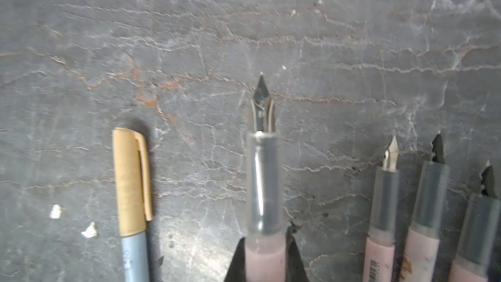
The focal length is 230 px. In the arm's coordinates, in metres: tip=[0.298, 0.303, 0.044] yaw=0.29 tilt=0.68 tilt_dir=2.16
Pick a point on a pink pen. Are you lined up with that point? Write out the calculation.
Pink pen: pixel (265, 264)
Going straight down, the gripper lands at: (277, 231)
Offset right in the image ≈ 0.007 m (measured in the arm's xy plane; from this camera angle, the point appears left of the landing spot)
Offset up in the image ≈ 0.004 m
Image right, in the arm's axes = (cos(yaw), sin(yaw)) = (cos(0.29), sin(0.29)) = (0.958, 0.286)
Image up, in the arm's axes = (-sin(yaw), cos(yaw)) = (-0.286, 0.958)
Move = offset right × image right + offset up × image up = 0.007 × (0.958, 0.286) + 0.004 × (-0.286, 0.958) = (0.006, 0.006) m
New position = tip + move = (0.298, 0.303) + (0.006, 0.006) = (0.304, 0.309) m
Length of the move = √(0.006² + 0.006²) = 0.008 m
Lined up (within 0.02 m)? 0.008 < 0.02, so yes
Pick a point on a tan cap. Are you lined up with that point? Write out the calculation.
Tan cap: pixel (130, 181)
Going straight down, the gripper lands at: (277, 231)
Offset right in the image ≈ -0.081 m
Offset up in the image ≈ 0.024 m
Image right, in the arm's axes = (cos(yaw), sin(yaw)) = (cos(0.29), sin(0.29)) = (0.958, 0.286)
Image up, in the arm's axes = (-sin(yaw), cos(yaw)) = (-0.286, 0.958)
Move = offset right × image right + offset up × image up = -0.081 × (0.958, 0.286) + 0.024 × (-0.286, 0.958) = (-0.084, 0.000) m
New position = tip + move = (0.298, 0.303) + (-0.084, 0.000) = (0.214, 0.303) m
Length of the move = √((-0.084)² + 0.000²) = 0.084 m
Lined up (within 0.02 m)? 0.084 ≥ 0.02, so no
